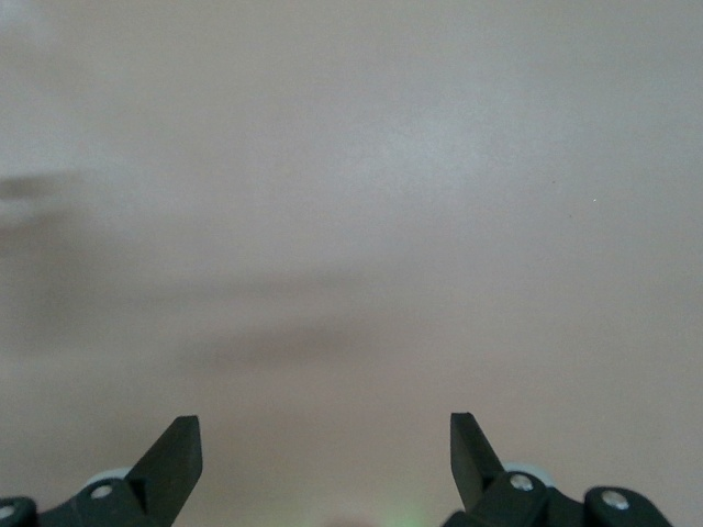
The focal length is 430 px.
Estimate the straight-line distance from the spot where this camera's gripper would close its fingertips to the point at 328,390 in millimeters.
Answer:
524

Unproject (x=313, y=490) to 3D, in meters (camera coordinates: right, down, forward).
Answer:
(-0.067, 0.370, 0.694)

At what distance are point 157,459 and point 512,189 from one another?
58.9 centimetres

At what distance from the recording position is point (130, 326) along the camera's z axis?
667 mm

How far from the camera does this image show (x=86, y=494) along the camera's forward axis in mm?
102

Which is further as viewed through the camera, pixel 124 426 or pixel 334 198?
pixel 124 426

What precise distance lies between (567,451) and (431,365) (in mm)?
260

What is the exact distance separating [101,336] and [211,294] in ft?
0.64

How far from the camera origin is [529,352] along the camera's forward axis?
64.6cm

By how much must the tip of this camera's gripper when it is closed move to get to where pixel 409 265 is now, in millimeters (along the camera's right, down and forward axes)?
(92, -60, 470)

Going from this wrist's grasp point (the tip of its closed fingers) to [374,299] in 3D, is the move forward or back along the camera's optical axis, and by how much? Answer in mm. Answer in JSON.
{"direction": "forward", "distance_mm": 480}

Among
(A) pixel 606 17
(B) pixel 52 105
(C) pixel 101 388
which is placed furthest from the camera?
(C) pixel 101 388

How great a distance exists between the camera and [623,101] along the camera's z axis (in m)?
0.59

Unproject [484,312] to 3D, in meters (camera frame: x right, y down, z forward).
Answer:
(0.197, 0.071, 0.640)

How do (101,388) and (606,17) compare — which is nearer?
(606,17)

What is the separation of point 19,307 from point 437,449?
704mm

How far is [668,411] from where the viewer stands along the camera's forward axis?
650 mm

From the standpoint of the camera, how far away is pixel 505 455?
67.1 centimetres

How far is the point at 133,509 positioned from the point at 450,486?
690mm

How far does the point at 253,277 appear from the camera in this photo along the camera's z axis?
647 millimetres

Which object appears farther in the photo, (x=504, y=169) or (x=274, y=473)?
(x=274, y=473)

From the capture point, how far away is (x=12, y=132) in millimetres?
629

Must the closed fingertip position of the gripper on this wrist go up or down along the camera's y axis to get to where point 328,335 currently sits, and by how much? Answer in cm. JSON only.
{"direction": "down", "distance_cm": 4.8}

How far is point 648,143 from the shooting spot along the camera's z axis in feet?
1.95

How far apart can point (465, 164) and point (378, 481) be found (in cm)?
51.7

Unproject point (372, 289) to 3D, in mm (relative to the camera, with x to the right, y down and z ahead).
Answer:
(28, 36, 642)

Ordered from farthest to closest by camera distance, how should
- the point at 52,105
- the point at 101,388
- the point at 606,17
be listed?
the point at 101,388 → the point at 52,105 → the point at 606,17
